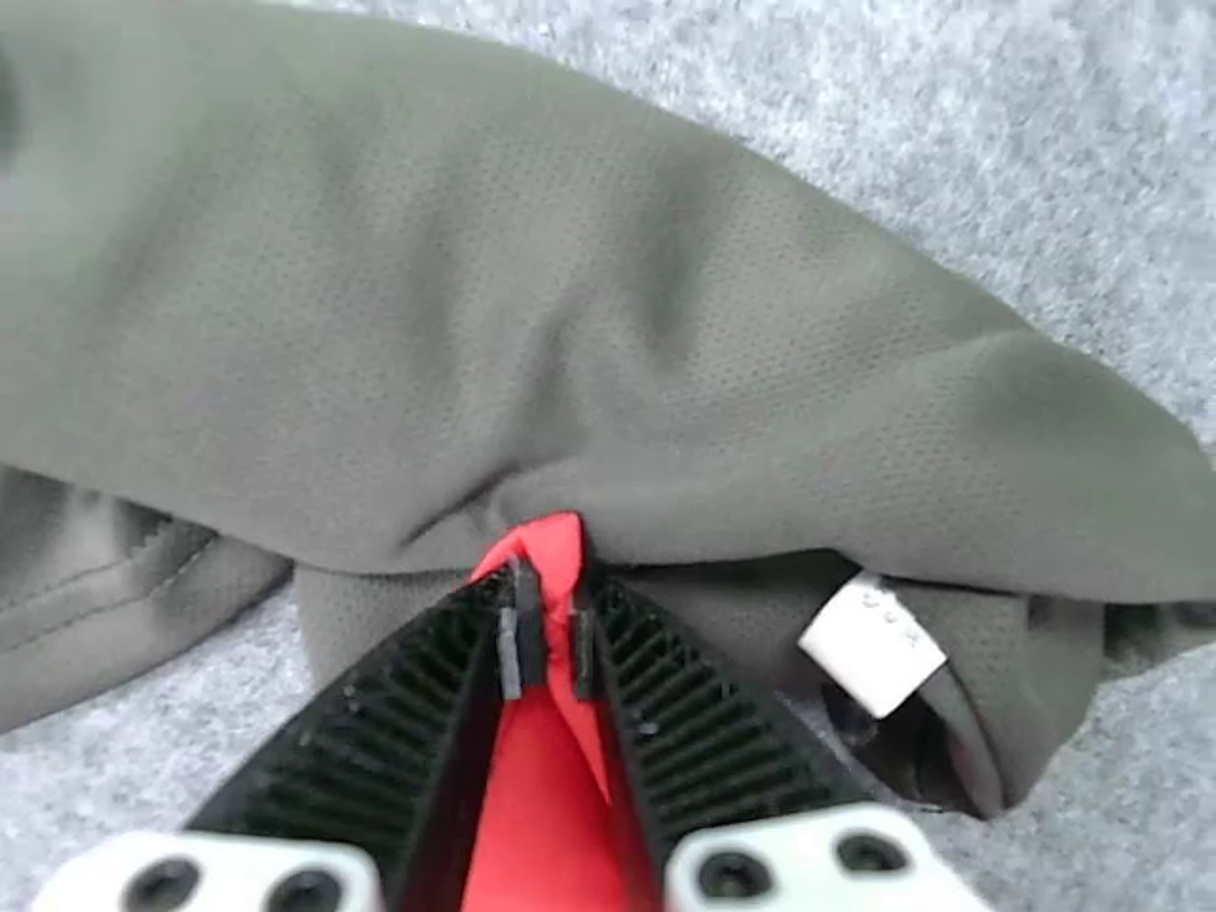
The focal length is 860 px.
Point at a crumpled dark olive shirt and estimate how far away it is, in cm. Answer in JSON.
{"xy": [572, 303], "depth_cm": 13.2}
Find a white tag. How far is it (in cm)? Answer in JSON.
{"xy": [869, 643], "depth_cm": 13.7}
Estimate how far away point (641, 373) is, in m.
0.13
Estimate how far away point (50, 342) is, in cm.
13.1
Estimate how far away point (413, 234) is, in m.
0.13
